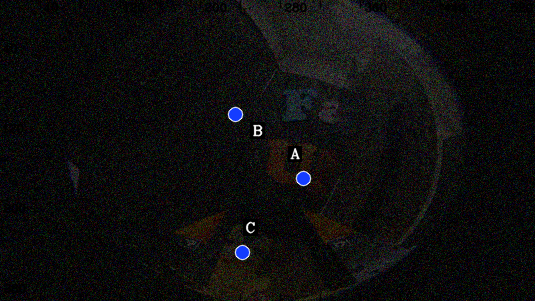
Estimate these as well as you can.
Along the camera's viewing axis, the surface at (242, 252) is 13.2 inches out.
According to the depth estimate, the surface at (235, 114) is 31.3 inches from the camera.
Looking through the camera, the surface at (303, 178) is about 31.3 inches away.
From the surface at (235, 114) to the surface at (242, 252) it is 32.2 inches.
